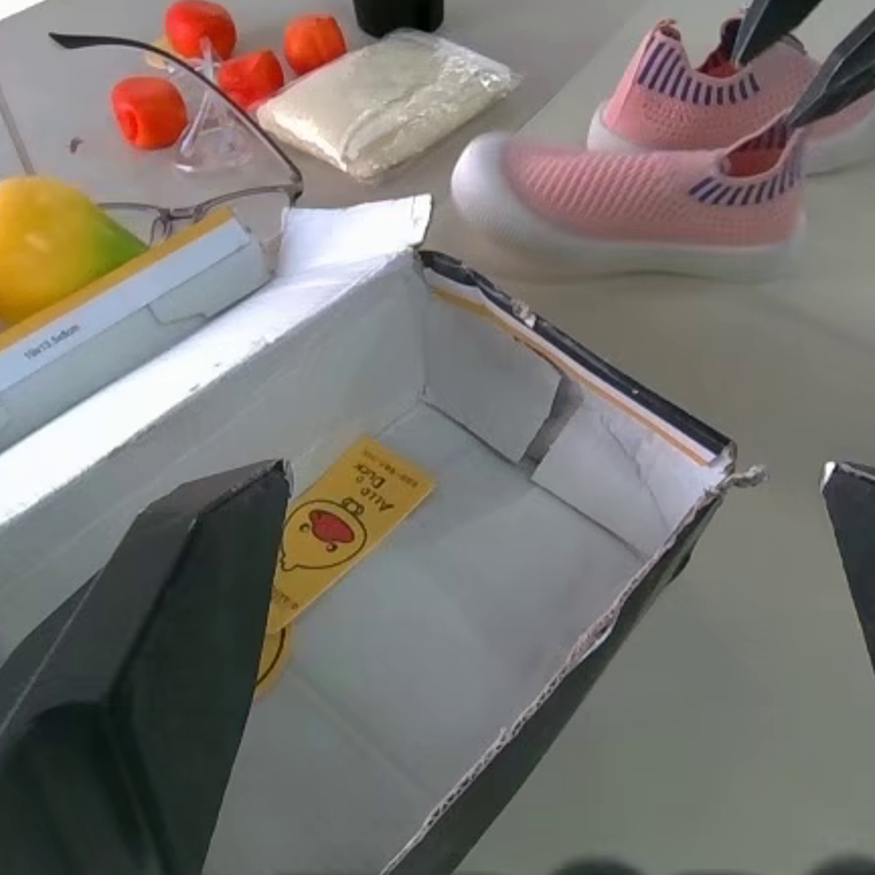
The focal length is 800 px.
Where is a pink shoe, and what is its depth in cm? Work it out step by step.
Location: (693, 213)
Opposite edges: (454, 200), (801, 200)
Span in pixels = 801 - 454 = 347 px
Actual span: about 15.3 cm
Depth = focal length * actual span / span in pixels = 800 * 15.3 / 347 = 35.3 cm
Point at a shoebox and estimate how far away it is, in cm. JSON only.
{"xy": [446, 659], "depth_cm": 25.0}
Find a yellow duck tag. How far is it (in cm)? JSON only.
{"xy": [369, 489], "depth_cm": 28.6}
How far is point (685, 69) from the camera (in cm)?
36.8
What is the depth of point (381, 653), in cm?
25.2
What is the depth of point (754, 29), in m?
0.312
